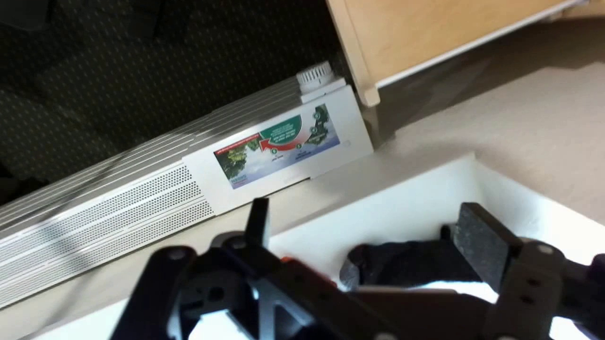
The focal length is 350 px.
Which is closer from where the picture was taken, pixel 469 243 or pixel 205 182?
pixel 469 243

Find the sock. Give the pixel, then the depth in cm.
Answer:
[415, 262], 43.4 cm

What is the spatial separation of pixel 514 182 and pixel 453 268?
121mm

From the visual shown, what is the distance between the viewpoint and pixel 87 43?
1062 millimetres

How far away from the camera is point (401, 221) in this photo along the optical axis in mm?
464

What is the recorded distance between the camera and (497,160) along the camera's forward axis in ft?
1.43

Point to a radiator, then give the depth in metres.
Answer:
(293,146), 0.589 metres

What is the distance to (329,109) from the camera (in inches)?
22.64

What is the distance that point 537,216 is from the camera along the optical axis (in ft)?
1.24

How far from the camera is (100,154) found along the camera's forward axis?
3.888ft

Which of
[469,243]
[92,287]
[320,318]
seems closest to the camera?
[320,318]

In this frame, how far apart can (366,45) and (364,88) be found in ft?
0.18

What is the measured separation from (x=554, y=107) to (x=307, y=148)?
369 millimetres

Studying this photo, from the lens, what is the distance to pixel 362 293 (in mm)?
97

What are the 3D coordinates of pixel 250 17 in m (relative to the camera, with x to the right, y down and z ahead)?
(-0.163, -0.479, 1.077)

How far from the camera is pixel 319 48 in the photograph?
3.716 ft

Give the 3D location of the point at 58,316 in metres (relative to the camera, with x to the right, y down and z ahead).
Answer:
(-0.379, 0.225, 0.539)

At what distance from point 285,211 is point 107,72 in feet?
2.94

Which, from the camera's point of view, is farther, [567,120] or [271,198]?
[271,198]
